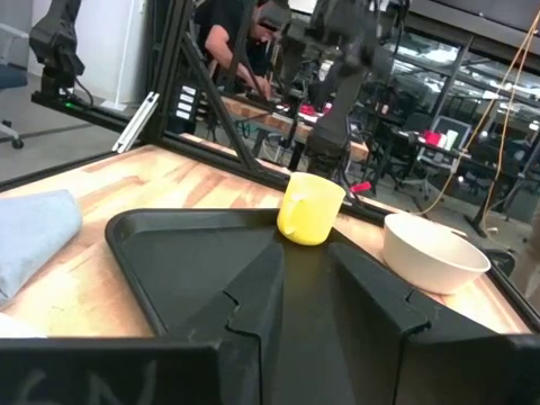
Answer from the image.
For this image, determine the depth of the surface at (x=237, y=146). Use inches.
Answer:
Around 29.7 in.
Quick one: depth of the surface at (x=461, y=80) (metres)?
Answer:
Looks like 3.859 m.
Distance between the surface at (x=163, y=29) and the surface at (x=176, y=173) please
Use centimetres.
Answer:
Close to 28.9 cm.
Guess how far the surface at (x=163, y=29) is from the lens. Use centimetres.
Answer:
Estimated at 71.3 cm.
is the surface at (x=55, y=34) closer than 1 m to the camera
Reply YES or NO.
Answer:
YES
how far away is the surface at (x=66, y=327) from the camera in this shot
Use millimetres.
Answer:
Its depth is about 293 mm.
